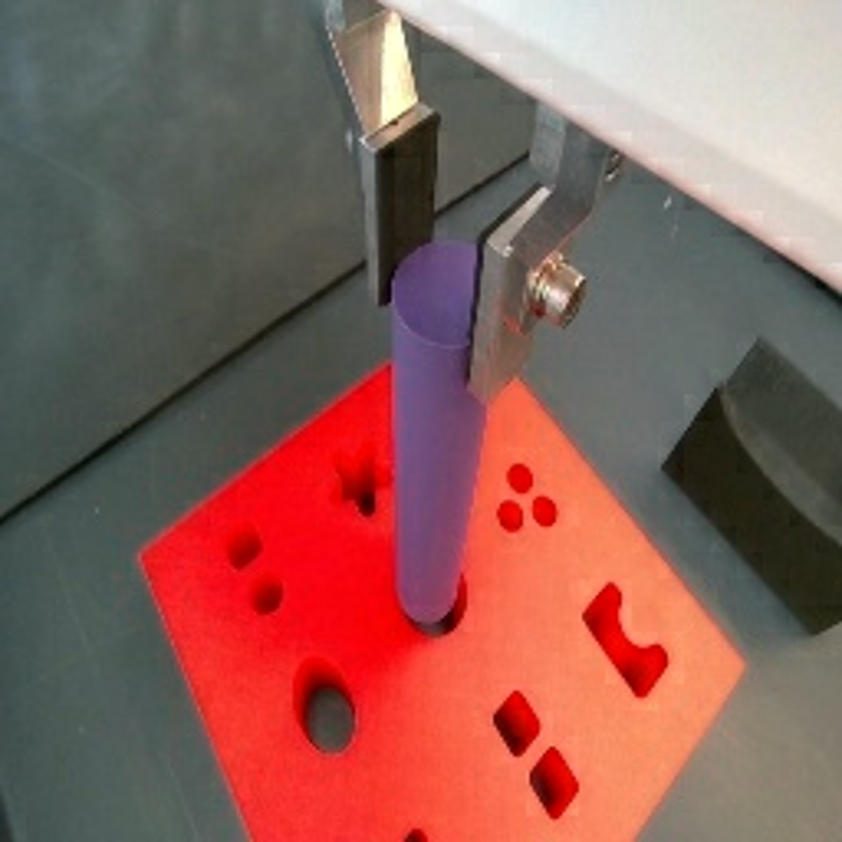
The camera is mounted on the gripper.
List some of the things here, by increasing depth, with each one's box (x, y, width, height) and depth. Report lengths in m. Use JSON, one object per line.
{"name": "red board with holes", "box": [141, 368, 602, 474], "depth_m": 0.258}
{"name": "black curved block", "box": [664, 342, 178, 290], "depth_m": 0.379}

